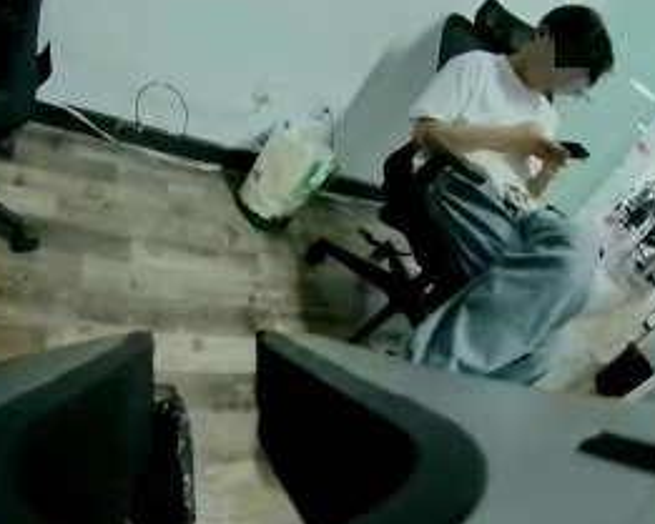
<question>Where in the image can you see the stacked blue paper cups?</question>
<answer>can't see any stacked blue paper cups</answer>
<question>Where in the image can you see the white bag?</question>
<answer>(289, 171)</answer>
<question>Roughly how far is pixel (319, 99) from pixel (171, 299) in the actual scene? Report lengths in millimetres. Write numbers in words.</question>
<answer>nine hundred nine millimetres</answer>
